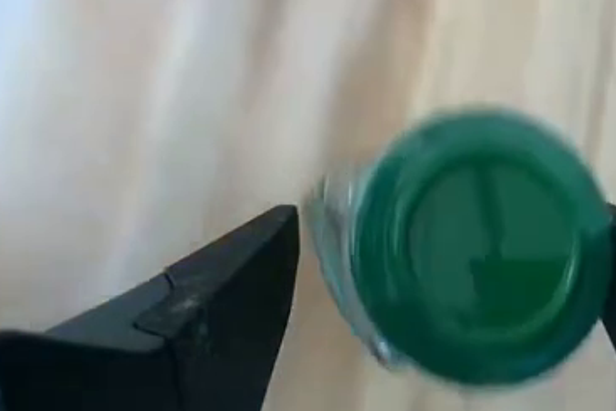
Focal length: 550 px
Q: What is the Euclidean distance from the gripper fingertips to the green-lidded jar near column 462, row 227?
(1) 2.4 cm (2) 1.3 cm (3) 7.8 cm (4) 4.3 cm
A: (1)
